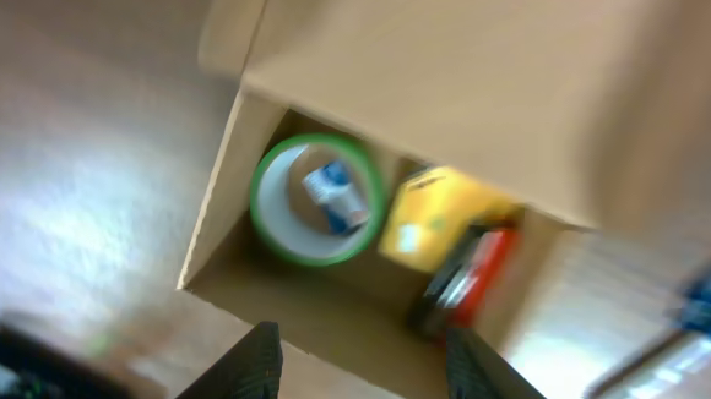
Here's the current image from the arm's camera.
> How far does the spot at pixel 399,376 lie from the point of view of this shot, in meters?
0.247 m
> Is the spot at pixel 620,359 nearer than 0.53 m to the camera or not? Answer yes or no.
yes
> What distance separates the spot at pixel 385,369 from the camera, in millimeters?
249 mm
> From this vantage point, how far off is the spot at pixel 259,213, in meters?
0.280 m
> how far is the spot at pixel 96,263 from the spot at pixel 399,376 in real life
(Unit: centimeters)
30.9 cm
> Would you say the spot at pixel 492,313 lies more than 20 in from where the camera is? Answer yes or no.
no
